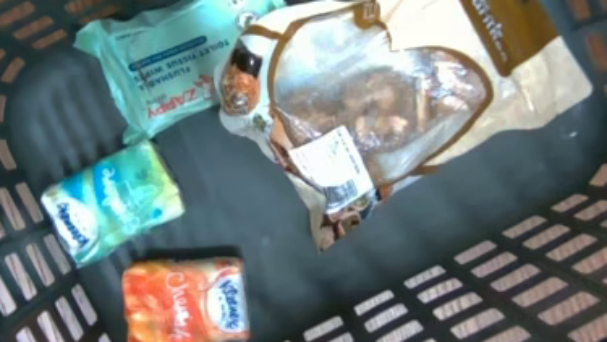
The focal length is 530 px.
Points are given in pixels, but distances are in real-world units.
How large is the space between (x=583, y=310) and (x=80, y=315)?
268 millimetres

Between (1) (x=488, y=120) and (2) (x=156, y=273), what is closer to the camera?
(2) (x=156, y=273)

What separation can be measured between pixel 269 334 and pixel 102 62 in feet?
0.66

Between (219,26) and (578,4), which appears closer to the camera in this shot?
(219,26)

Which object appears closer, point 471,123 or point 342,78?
point 342,78

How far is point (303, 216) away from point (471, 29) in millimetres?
157

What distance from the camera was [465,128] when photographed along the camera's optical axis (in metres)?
0.35

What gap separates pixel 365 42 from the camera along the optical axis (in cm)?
32.7

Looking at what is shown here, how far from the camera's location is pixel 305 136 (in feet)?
1.03

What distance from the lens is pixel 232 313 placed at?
32.4 cm

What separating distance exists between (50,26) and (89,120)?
65 mm

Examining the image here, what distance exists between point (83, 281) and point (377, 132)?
0.21m

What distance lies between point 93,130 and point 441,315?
240mm

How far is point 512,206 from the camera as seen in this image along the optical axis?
365mm

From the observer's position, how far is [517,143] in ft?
1.21

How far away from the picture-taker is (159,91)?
30.7 centimetres

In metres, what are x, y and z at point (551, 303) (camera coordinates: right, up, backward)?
(0.120, -0.065, -0.261)

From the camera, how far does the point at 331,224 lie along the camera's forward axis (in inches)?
13.26

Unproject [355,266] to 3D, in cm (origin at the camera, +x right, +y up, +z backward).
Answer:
(3.4, -6.5, -35.8)

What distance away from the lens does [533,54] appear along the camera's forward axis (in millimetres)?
348

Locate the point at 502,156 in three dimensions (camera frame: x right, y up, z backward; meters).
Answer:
(0.135, 0.010, -0.367)
